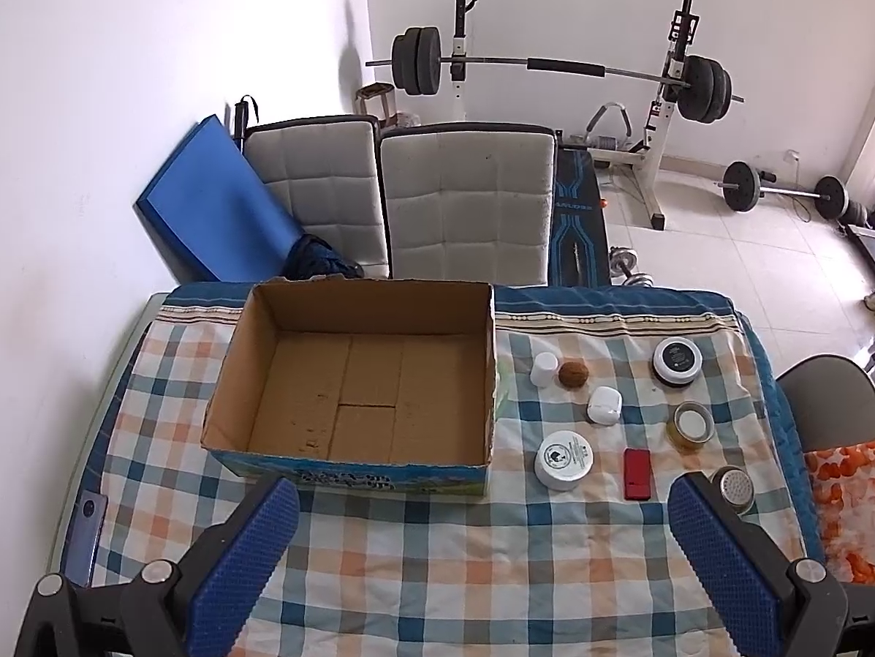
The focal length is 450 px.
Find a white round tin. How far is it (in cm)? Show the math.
Location: (562, 459)
Endpoints: (540, 481), (584, 437)
Size in the image = √((584 - 540)² + (481 - 437)²) = 62 px
Actual size ≈ 7.7 cm
Depth = focal length · actual size / size in the image = 450 · 7.7 / 62 = 55.9 cm
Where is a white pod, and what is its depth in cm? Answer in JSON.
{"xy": [604, 404], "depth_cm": 59.0}
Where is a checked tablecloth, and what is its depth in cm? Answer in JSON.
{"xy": [451, 586], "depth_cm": 45.6}
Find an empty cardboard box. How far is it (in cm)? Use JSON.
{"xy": [363, 388], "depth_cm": 61.1}
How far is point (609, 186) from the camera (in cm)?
223.8
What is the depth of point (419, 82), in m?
1.651
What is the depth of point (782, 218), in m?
2.193
